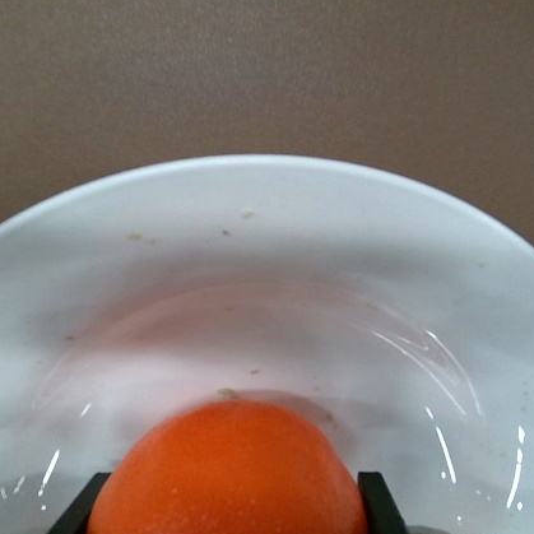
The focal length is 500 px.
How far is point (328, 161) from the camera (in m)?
0.136
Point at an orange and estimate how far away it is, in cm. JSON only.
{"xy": [232, 505], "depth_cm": 10.5}
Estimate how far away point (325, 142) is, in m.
0.135
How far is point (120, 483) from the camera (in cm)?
11.6
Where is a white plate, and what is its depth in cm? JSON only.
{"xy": [339, 286], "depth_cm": 13.8}
